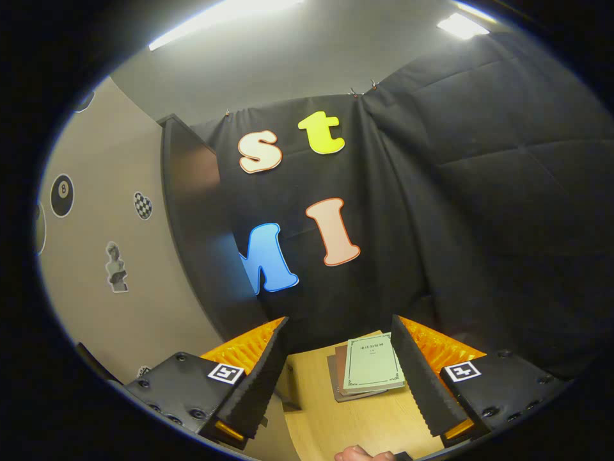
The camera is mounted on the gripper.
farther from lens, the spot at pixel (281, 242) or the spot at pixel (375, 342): spot at pixel (281, 242)
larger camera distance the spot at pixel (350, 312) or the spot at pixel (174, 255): spot at pixel (350, 312)
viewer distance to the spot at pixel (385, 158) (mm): 802
